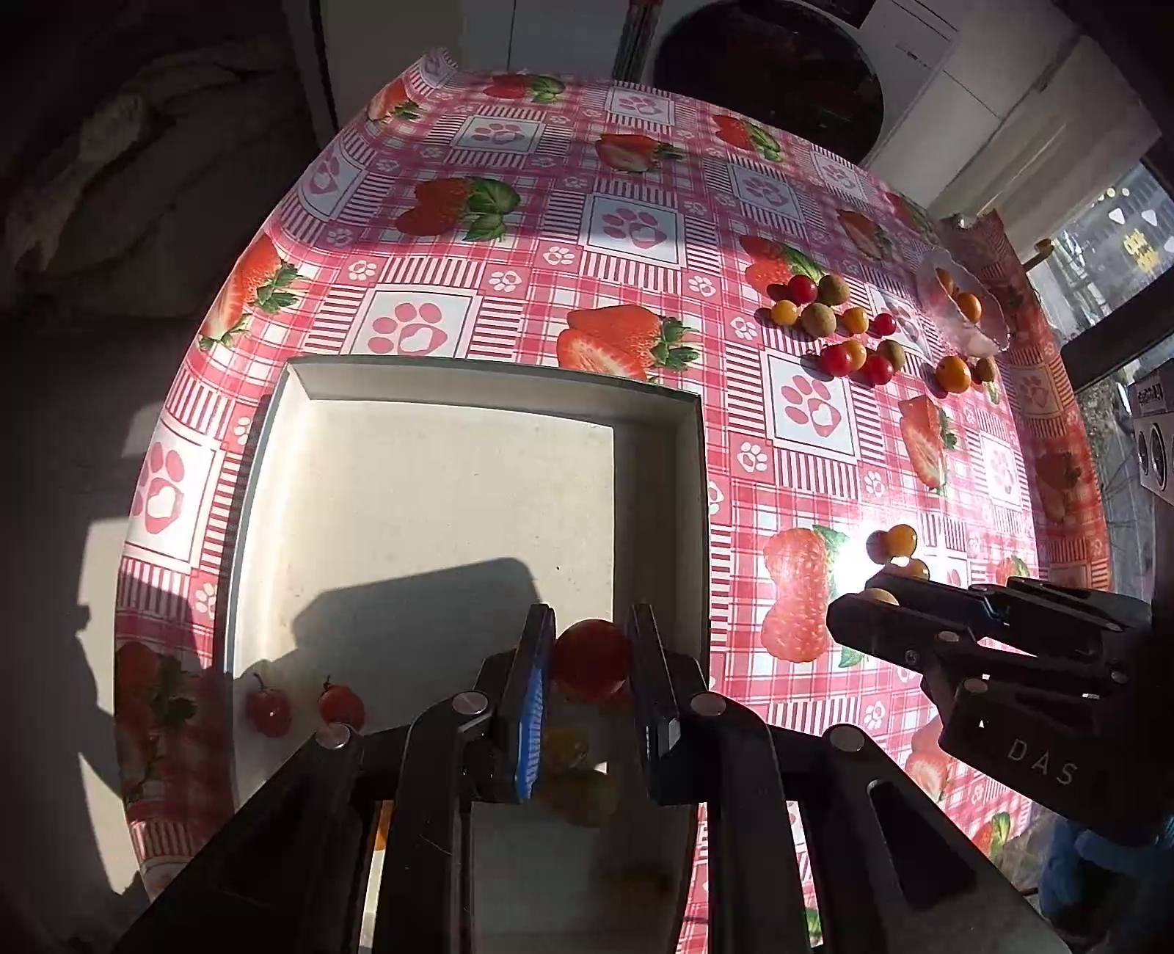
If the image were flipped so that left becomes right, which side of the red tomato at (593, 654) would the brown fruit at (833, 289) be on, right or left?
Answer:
left
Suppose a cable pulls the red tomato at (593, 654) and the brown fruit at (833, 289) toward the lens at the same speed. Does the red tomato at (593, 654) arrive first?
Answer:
yes
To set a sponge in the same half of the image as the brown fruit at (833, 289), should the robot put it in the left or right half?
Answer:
right
